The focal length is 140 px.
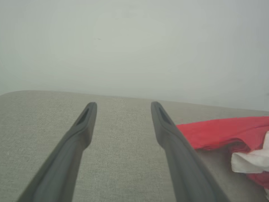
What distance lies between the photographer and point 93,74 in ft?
1.912

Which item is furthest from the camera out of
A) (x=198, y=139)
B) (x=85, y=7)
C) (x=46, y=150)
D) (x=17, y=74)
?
(x=17, y=74)

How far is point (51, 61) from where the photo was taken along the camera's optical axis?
1.791 ft

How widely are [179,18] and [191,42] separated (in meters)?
0.107

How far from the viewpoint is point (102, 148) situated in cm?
25.6

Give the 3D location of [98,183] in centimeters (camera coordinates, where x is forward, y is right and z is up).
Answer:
(20.1, -5.3, -12.2)

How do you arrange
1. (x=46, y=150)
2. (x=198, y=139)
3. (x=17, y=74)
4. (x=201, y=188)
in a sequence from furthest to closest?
(x=17, y=74), (x=198, y=139), (x=46, y=150), (x=201, y=188)

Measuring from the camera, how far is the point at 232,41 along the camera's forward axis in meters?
0.554

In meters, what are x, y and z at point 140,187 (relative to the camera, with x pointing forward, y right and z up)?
(0.205, 0.009, -0.129)

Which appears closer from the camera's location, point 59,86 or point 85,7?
point 85,7

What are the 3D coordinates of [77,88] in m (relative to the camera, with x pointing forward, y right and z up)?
(0.609, -0.256, 0.058)

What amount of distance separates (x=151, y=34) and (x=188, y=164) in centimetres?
54.3

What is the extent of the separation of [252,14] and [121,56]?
531 mm

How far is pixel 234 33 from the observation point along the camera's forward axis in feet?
1.775

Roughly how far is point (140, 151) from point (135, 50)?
0.412 meters

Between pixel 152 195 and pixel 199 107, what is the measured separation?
34.1cm

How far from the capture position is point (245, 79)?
63.9 cm

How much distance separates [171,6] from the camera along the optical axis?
48.3 centimetres

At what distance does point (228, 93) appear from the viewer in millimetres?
669

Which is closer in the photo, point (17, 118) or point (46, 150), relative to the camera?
point (46, 150)

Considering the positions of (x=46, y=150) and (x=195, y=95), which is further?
(x=195, y=95)

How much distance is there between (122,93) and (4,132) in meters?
0.438

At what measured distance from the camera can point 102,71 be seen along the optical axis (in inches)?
22.80
